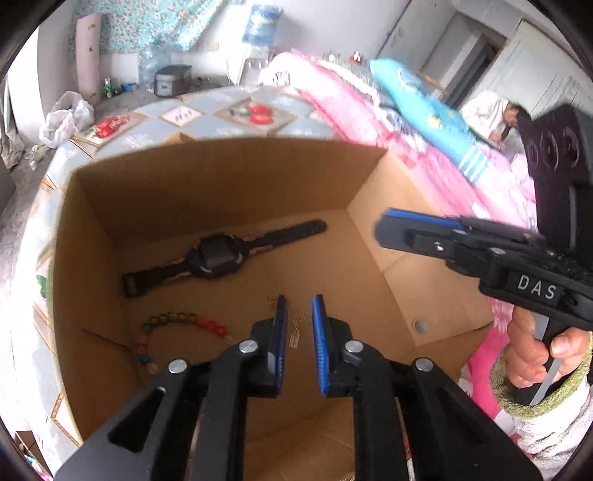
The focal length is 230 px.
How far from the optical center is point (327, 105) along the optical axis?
504 mm

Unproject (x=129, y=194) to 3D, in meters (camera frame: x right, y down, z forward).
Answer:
(-0.127, -0.042, 0.136)

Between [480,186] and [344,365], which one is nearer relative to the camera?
[344,365]

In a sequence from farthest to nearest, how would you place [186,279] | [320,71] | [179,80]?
[179,80], [320,71], [186,279]

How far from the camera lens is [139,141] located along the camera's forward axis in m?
0.26

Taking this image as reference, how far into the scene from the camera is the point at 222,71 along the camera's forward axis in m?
1.45

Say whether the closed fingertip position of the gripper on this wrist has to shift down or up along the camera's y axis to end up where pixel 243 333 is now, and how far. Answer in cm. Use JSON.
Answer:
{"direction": "down", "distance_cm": 4.2}

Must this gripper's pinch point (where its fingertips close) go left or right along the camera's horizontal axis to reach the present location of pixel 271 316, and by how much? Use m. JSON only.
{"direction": "left", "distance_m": 0.024}

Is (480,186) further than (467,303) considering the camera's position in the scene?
Yes

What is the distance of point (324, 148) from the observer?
192 millimetres

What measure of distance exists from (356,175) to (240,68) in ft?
6.03

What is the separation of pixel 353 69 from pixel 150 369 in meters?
0.88

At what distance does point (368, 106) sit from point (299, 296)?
1.810ft

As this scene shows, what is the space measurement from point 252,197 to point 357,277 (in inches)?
6.02

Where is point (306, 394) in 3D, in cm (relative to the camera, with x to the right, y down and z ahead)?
(0.9, 13.6, 18.2)

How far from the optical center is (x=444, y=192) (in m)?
0.41

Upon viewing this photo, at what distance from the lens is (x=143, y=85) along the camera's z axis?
3.548ft

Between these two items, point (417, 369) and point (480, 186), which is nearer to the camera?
point (417, 369)

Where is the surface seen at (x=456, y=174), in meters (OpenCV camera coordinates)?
(0.465, -0.218, 0.519)

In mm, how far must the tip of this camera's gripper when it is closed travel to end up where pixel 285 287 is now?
100

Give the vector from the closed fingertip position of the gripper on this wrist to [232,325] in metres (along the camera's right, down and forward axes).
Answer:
(-0.058, 0.034, 0.063)

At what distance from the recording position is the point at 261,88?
45.6 cm

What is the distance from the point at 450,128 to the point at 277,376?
79.5cm

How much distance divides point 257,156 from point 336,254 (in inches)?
5.98

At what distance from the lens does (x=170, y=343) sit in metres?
0.17

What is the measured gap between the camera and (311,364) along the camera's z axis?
199 millimetres

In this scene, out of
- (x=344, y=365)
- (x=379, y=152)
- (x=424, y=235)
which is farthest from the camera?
(x=379, y=152)
